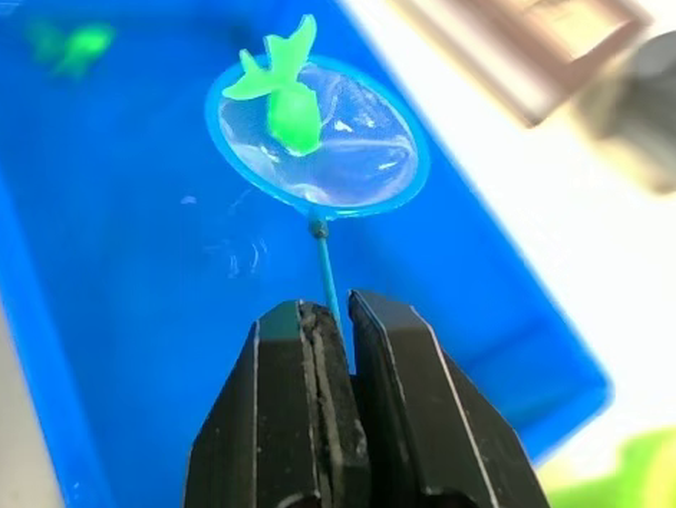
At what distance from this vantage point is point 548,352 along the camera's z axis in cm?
22.7

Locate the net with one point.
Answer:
(323, 137)

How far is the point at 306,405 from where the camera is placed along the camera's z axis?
6.3 centimetres

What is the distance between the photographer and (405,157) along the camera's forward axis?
188 millimetres

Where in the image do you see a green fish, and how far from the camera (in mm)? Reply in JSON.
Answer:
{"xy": [282, 88], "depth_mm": 186}

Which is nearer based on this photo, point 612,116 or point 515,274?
point 515,274

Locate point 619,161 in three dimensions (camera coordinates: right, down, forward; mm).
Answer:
(210, -69, 439)

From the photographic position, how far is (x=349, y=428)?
0.209ft

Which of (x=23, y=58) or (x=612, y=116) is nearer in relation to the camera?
(x=23, y=58)

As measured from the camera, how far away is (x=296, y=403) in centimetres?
6.3

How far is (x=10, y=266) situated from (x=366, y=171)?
108 mm

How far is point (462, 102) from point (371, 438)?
0.372 m

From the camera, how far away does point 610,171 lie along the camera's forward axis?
0.429 m

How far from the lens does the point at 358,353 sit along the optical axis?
7.8 centimetres

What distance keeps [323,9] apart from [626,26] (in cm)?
37.0

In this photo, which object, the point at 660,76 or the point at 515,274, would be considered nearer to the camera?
the point at 515,274

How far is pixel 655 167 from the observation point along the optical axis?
45.0 cm

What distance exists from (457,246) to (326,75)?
0.093m

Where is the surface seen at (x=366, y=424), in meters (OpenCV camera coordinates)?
(0.003, 0.021, 0.069)
